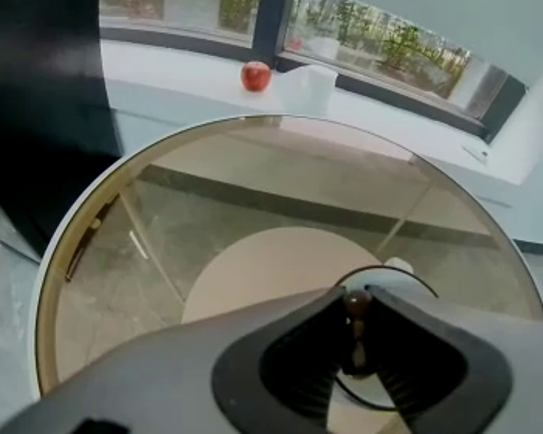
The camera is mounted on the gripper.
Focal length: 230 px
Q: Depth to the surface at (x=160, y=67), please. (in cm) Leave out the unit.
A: 63.9
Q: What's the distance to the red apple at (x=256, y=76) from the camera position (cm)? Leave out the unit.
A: 55.9
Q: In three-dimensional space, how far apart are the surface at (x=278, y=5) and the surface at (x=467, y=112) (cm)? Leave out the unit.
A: 85.4
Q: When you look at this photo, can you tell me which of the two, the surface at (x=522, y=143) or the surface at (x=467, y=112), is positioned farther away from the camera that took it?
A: surface at (x=467, y=112)
